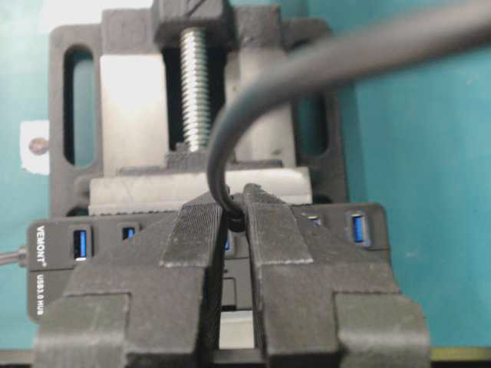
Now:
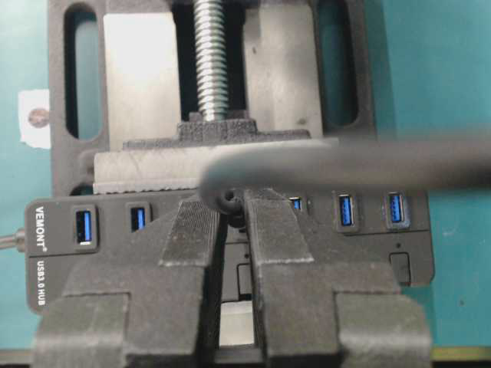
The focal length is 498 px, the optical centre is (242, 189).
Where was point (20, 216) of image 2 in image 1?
[20, 235]
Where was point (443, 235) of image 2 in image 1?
[406, 256]
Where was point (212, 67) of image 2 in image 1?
[197, 104]
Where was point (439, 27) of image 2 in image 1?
[400, 69]
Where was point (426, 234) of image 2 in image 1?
[386, 253]
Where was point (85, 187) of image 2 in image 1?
[80, 209]
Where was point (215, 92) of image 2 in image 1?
[199, 125]
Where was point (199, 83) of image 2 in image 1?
[185, 118]
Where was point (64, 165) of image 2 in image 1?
[61, 190]
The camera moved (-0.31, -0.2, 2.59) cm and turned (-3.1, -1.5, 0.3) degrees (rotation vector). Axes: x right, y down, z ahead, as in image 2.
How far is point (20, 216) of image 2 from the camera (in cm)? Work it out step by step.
Match in image 1: (20, 235)
Lens distortion: small
With the camera's turn undone = (20, 235) rotated by (3.1, 1.5, -0.3) degrees = (36, 209)
Disparity in x = 36 - 20 = 16 px
Pixels from centre = 36 - 242 = -206 px
Depth = (focal length · move right - pixels from centre · move ahead) / disparity = (498 · (-0.31) - (-206) · 2.59) / 16 = (-154.38 - (-533.54)) / 16 = 379.16 / 16 = 23.7 cm
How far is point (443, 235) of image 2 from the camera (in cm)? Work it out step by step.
Match in image 1: (406, 256)
Lens distortion: small
With the camera's turn undone = (406, 256) rotated by (3.1, 1.5, -0.3) degrees = (420, 228)
Disparity in x = 420 - 443 = -23 px
Pixels from centre = 420 - 242 = 178 px
Depth = (focal length · move right - pixels from centre · move ahead) / disparity = (498 · (-0.31) - 178 · 2.59) / (-23) = (-154.38 - 461.02) / (-23) = -615.4 / (-23) = 26.8 cm
